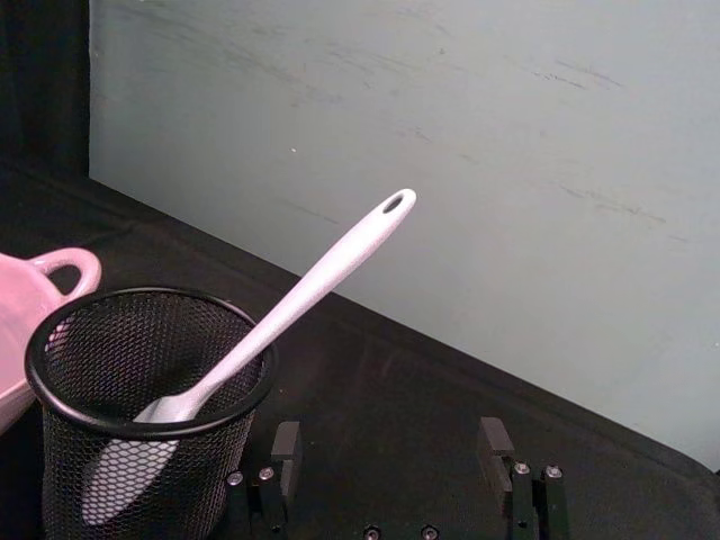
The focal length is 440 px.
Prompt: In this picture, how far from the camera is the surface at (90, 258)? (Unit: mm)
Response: I'd estimate 249 mm.

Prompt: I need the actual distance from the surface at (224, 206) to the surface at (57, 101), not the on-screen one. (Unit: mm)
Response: I get 333 mm.

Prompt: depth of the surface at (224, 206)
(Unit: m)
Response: Its depth is about 0.806 m.

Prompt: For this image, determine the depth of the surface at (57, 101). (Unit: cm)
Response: About 76.3 cm.

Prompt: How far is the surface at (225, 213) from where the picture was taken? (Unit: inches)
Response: Depth: 31.9 in.

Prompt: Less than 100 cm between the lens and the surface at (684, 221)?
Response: Yep

